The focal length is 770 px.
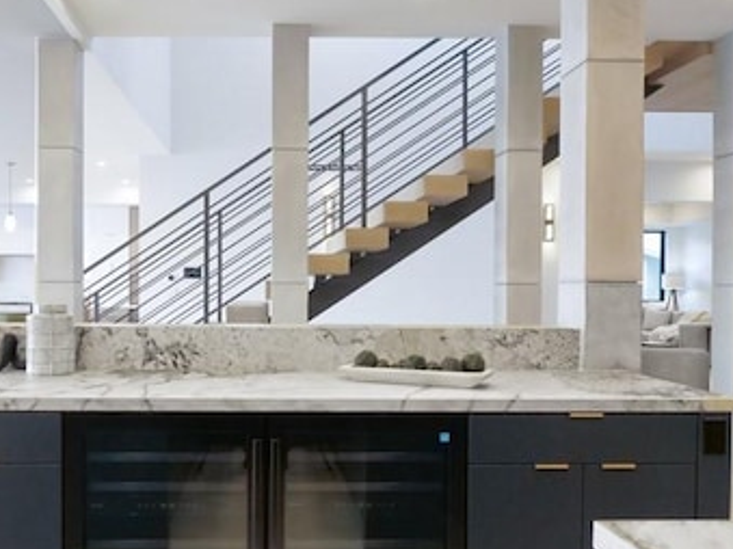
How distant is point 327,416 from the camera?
2378 mm

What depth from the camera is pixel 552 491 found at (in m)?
2.48

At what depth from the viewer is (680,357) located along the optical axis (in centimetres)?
514

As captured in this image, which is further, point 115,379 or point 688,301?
point 688,301

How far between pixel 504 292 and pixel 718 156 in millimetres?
1880

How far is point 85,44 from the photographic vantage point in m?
5.45

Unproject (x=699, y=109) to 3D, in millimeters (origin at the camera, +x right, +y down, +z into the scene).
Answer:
(3421, -1707, 8407)

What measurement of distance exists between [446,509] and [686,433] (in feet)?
2.64

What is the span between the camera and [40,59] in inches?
208

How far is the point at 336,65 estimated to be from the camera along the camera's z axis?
936 centimetres

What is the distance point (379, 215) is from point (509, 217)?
1.27 metres

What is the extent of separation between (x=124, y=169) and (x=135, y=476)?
9.45m

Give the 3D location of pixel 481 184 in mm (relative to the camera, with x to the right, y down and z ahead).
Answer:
(933, -741, 6551)

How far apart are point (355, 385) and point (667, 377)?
3.24 m

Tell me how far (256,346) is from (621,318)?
148 centimetres

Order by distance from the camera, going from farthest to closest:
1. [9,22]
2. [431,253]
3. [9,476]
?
[431,253] > [9,22] > [9,476]

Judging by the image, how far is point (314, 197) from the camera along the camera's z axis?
8768 millimetres

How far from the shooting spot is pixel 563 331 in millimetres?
3209

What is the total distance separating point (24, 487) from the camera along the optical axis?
7.43 ft

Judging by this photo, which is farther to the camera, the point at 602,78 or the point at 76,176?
the point at 76,176

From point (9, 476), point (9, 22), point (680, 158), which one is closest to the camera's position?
point (9, 476)

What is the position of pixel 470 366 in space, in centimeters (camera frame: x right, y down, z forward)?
(36, 32, 273)

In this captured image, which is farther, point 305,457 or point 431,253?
point 431,253
